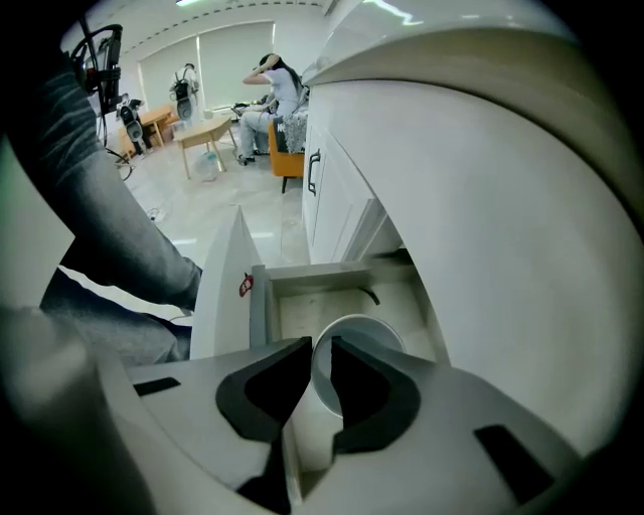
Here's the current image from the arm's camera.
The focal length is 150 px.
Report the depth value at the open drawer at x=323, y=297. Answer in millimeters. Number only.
206
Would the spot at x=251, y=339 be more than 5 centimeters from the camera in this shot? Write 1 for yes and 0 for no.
1
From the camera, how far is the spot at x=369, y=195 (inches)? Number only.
5.2
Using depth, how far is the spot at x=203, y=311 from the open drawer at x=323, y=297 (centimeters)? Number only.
15.6
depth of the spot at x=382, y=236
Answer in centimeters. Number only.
16.1
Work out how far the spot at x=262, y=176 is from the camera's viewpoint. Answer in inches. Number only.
47.8
